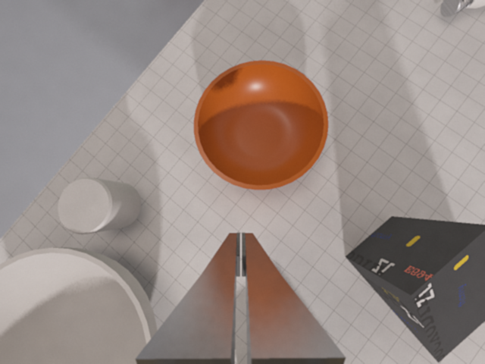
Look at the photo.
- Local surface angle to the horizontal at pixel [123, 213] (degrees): 90
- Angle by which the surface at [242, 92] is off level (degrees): 47
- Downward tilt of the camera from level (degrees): 83
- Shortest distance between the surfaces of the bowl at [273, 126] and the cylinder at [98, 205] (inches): 2.4
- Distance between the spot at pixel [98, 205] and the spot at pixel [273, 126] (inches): 5.2
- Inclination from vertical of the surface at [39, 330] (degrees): 58
